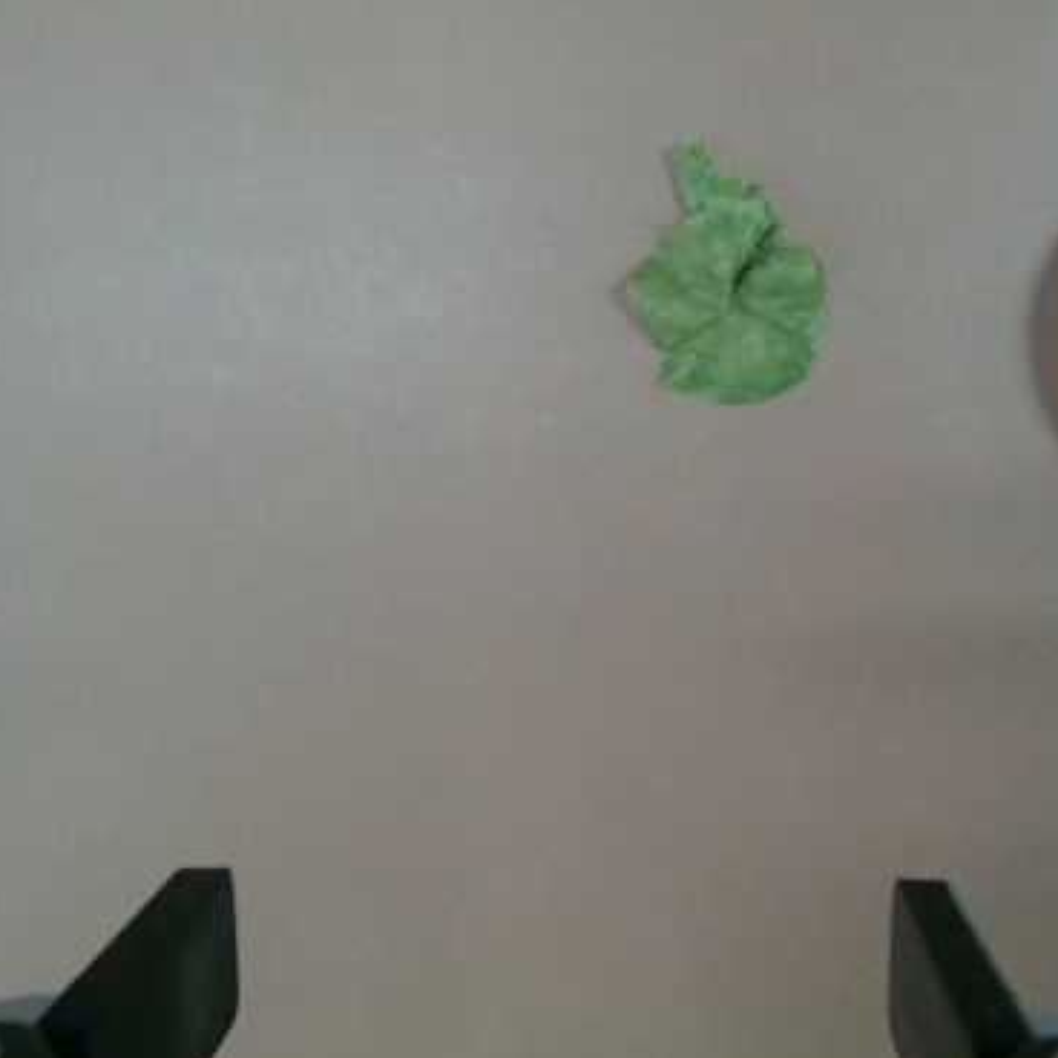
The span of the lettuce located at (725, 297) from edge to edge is 10.4 cm.
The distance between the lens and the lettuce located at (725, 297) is 61.6 cm.
